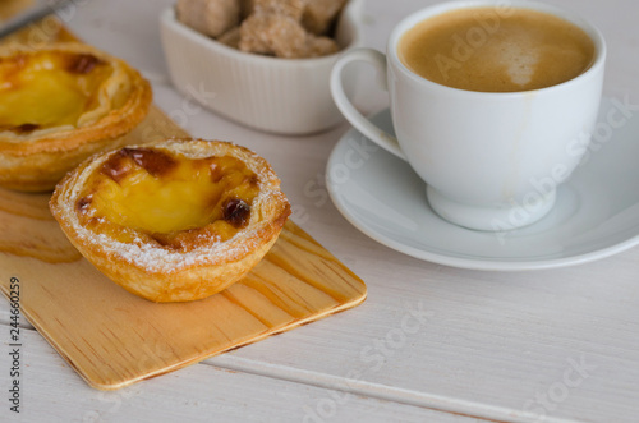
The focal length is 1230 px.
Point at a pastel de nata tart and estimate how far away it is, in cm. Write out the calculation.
Pixel: (173, 216)
Edges: (55, 216), (288, 214)
Span in the image = sqrt((288 - 55)^2 + (216 - 214)^2) = 233 px
Physical span: about 7.5 cm
Distance = focal length * physical span / span in the image = 1230 * 7.5 / 233 = 39.6 cm
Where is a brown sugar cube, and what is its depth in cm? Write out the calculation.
Pixel: (272, 36)
Edges: (240, 31), (306, 40)
Span in the image = sqrt((306 - 240)^2 + (40 - 31)^2) = 67 px
Physical span: about 2.5 cm
Distance = focal length * physical span / span in the image = 1230 * 2.5 / 67 = 45.9 cm
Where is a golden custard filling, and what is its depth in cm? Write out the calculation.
Pixel: (169, 197)
Edges: (79, 197), (254, 197)
Span in the image = 254 - 79 = 175 px
Physical span: about 5.7 cm
Distance = focal length * physical span / span in the image = 1230 * 5.7 / 175 = 40.1 cm
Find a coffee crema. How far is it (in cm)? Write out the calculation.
Pixel: (497, 49)
Edges: (398, 49), (592, 51)
Span in the image = sqrt((592 - 398)^2 + (51 - 49)^2) = 194 px
Physical span: about 6.6 cm
Distance = focal length * physical span / span in the image = 1230 * 6.6 / 194 = 41.8 cm
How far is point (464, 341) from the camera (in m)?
0.383
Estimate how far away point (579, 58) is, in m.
0.408
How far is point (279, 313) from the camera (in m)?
0.390
